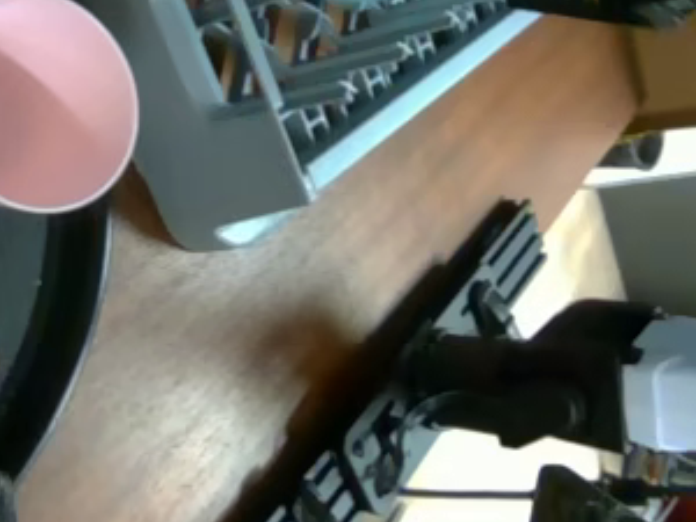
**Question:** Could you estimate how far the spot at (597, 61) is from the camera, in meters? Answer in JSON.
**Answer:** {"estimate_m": 0.815}

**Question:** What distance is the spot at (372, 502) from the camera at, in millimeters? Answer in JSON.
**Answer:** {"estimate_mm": 481}

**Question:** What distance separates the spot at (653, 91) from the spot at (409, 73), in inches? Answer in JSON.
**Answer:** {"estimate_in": 18.6}

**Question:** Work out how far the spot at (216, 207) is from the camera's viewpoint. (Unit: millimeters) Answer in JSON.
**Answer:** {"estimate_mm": 366}

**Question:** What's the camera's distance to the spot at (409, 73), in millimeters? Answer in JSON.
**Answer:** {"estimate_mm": 539}

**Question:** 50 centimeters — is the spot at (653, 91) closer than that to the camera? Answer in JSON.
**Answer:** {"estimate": false}

